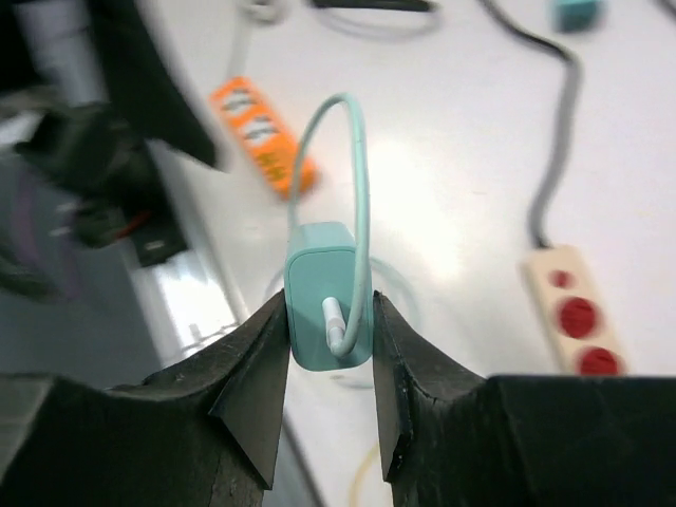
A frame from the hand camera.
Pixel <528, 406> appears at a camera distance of thirty-two millimetres.
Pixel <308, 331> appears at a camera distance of one hundred thirty-two millimetres.
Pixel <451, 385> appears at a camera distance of seventy millimetres.
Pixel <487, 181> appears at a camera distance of four hundred thirty-two millimetres.
